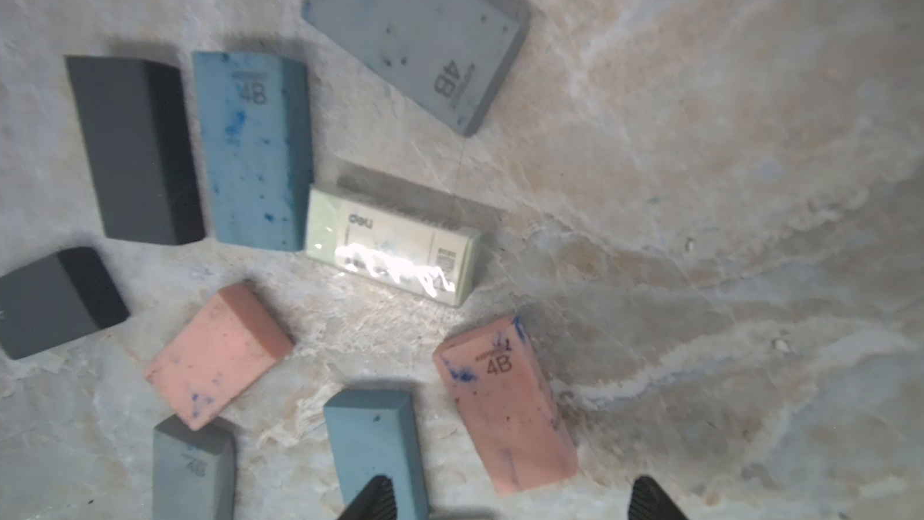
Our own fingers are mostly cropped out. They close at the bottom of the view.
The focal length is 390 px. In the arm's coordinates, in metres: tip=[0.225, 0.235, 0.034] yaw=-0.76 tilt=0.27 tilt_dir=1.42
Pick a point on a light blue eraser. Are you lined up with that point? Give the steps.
Light blue eraser: pixel (252, 89)
Going straight down, the gripper lands at: (525, 459)
Error right in the picture ≈ -0.067 m
Error up in the picture ≈ 0.089 m
Picture right, in the arm's axes = (cos(yaw), sin(yaw)) = (cos(-0.76), sin(-0.76)) = (0.725, -0.689)
Picture up, in the arm's axes = (-sin(yaw), cos(yaw)) = (0.689, 0.725)
Move = error right * picture right + error up * picture up = -0.067 * (0.725, -0.689) + 0.089 * (0.689, 0.725) = (0.013, 0.111) m
Target = tip + move = (0.225, 0.235) + (0.013, 0.111) = (0.238, 0.346) m
Length of the move = sqrt(0.013^2 + 0.111^2) = 0.112 m
Lined up (within 0.02 m)? 0.112 >= 0.02, so no
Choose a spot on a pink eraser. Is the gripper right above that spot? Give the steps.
Pink eraser: pixel (233, 342)
Going straight down, the gripper lands at: (525, 459)
Error right in the picture ≈ -0.087 m
Error up in the picture ≈ 0.026 m
Picture right, in the arm's axes = (cos(yaw), sin(yaw)) = (cos(-0.76), sin(-0.76)) = (0.725, -0.689)
Picture up, in the arm's axes = (-sin(yaw), cos(yaw)) = (0.689, 0.725)
Move = error right * picture right + error up * picture up = -0.087 * (0.725, -0.689) + 0.026 * (0.689, 0.725) = (-0.045, 0.079) m
Target = tip + move = (0.225, 0.235) + (-0.045, 0.079) = (0.180, 0.314) m
Length of the move = sqrt((-0.045)^2 + 0.079^2) = 0.091 m
Lined up (within 0.02 m)? 0.091 >= 0.02, so no
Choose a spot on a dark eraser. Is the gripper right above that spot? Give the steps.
Dark eraser: pixel (128, 94)
Going straight down, the gripper lands at: (525, 459)
Error right in the picture ≈ -0.102 m
Error up in the picture ≈ 0.089 m
Picture right, in the arm's axes = (cos(yaw), sin(yaw)) = (cos(-0.76), sin(-0.76)) = (0.725, -0.689)
Picture up, in the arm's axes = (-sin(yaw), cos(yaw)) = (0.689, 0.725)
Move = error right * picture right + error up * picture up = -0.102 * (0.725, -0.689) + 0.089 * (0.689, 0.725) = (-0.013, 0.135) m
Target = tip + move = (0.225, 0.235) + (-0.013, 0.135) = (0.212, 0.370) m
Length of the move = sqrt((-0.013)^2 + 0.135^2) = 0.136 m
Lined up (within 0.02 m)? 0.136 >= 0.02, so no
